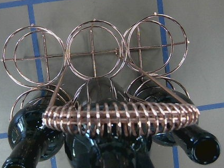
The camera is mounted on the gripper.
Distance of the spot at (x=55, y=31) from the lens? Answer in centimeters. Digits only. 43.5
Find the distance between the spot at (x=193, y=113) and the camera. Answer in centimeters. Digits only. 15.0
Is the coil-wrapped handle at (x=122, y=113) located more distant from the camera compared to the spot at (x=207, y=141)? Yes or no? no
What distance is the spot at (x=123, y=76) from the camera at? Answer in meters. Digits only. 0.457
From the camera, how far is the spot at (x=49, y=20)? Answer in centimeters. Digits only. 43.2
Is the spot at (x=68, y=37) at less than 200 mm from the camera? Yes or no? no
